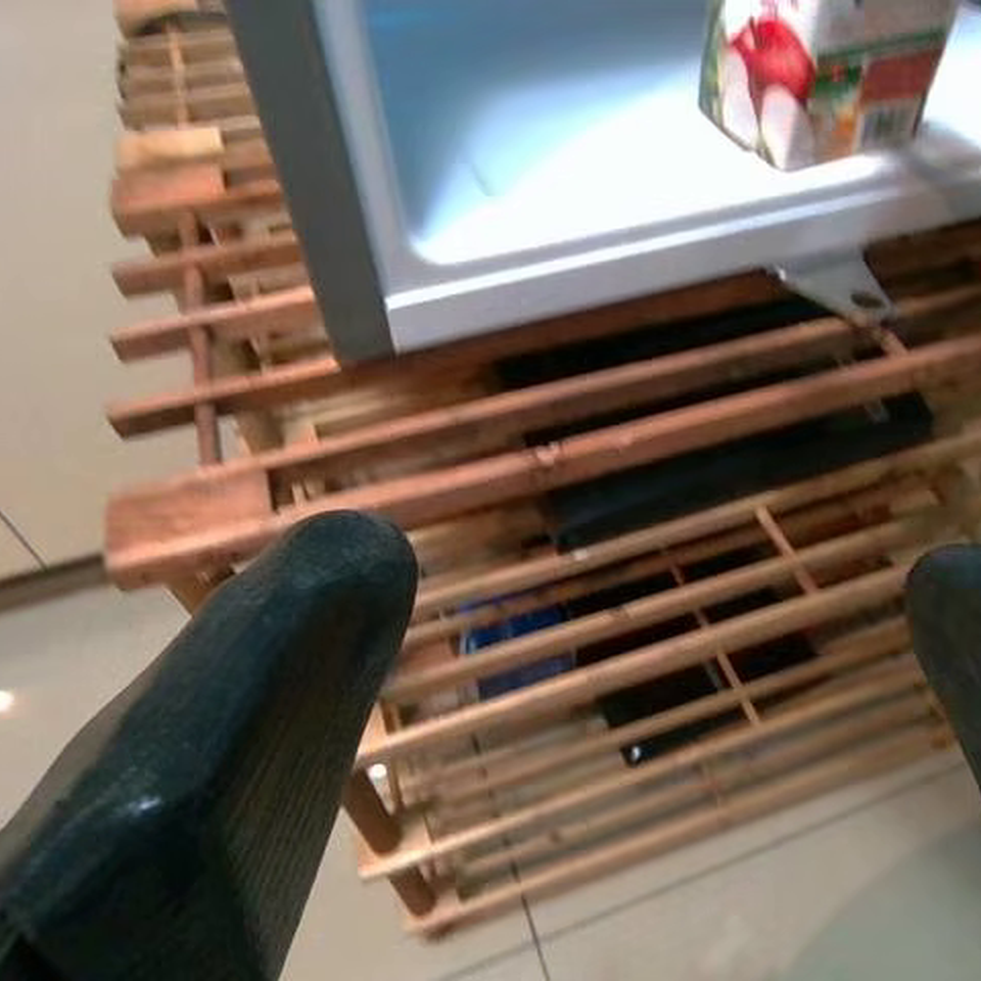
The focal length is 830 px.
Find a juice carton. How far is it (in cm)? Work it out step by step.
Pixel: (822, 72)
Edge pixels: (699, 85), (930, 85)
Apparent size = 930 - 699 = 231 px
Actual size ~ 9.5 cm
Depth = focal length * actual size / apparent size = 830 * 9.5 / 231 = 34.1 cm
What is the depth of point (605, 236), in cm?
31.1
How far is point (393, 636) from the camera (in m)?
0.099
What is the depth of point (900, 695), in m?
0.898
